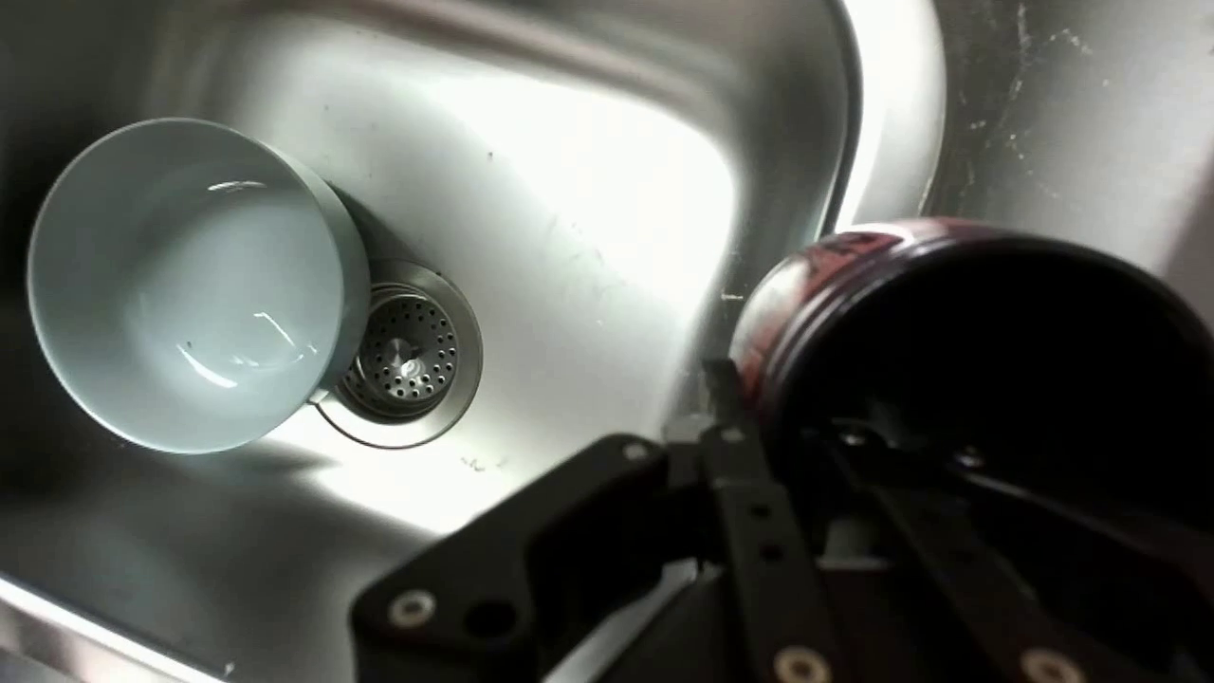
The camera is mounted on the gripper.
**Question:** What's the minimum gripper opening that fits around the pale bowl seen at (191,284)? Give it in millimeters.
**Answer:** approximately 178 millimeters

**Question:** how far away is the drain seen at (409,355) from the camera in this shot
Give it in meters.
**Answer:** approximately 0.430 meters

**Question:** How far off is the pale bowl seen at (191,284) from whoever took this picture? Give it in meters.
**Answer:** approximately 0.434 meters

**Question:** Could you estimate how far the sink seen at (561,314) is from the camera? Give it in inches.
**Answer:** approximately 16.2 inches

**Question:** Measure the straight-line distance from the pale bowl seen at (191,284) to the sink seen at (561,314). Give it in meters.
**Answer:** approximately 0.234 meters

